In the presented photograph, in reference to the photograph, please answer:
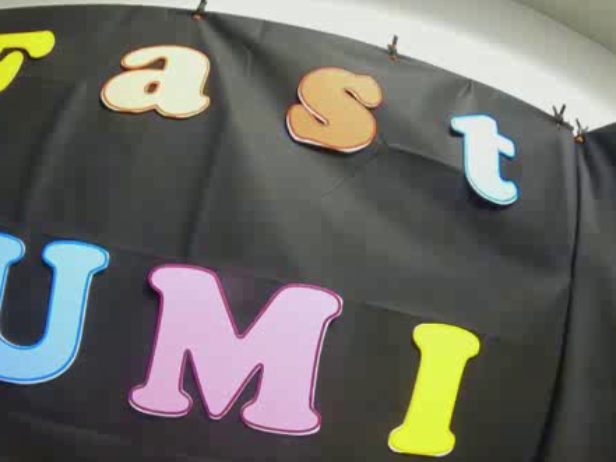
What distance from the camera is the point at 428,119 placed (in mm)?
1053

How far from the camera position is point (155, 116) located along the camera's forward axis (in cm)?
87.9

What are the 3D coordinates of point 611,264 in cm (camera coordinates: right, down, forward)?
(76.7, 4.1, 97.9)

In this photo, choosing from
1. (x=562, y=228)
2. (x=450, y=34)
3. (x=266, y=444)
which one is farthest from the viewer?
(x=450, y=34)

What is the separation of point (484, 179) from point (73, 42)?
102.2 cm

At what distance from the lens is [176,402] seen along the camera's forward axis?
71.2cm

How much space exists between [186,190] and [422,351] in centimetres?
57.6

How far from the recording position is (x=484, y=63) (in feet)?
4.006

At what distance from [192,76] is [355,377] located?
0.791 meters

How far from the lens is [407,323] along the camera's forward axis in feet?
2.832

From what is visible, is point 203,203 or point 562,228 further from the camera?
point 562,228

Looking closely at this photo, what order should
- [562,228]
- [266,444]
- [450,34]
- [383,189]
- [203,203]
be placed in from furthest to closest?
[450,34] > [562,228] > [383,189] > [203,203] > [266,444]

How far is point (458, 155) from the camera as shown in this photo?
1.040m

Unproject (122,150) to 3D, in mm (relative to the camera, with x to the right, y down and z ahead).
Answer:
(-352, -199, 839)

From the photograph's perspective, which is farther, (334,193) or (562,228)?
(562,228)

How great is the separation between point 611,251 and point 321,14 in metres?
1.015

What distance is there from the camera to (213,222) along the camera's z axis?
83.4 cm

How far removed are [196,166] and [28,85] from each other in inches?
18.35

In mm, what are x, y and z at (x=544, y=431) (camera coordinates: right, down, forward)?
(577, 498, 879)

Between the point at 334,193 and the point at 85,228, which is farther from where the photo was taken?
the point at 334,193

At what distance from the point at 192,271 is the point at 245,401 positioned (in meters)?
0.283

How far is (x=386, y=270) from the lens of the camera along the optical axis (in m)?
0.888

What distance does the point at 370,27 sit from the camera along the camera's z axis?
115.0cm
